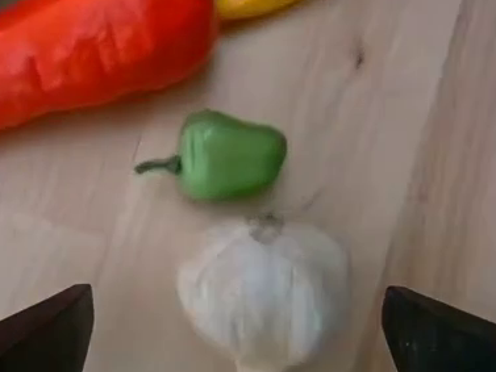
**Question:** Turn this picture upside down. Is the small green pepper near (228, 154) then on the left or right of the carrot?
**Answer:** left

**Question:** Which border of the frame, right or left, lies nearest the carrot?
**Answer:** left

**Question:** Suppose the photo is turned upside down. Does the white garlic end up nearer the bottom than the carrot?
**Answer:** no

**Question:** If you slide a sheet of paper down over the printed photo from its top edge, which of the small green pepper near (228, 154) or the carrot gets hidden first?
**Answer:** the carrot

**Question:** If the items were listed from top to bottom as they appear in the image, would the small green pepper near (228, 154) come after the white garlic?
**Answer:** no

